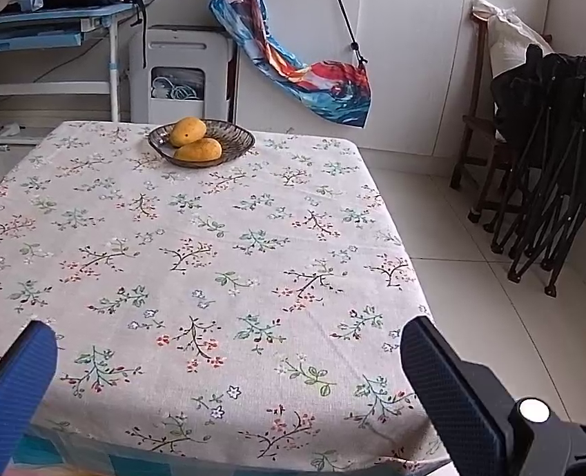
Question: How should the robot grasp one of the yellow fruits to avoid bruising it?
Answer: Gently, with light gripping force

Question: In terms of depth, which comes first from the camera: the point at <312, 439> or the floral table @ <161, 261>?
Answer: The point at <312, 439>.

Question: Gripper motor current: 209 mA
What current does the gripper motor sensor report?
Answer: 209 mA

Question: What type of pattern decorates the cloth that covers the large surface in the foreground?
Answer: A floral pattern

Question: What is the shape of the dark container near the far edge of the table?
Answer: It is a shallow, rounded bowl.

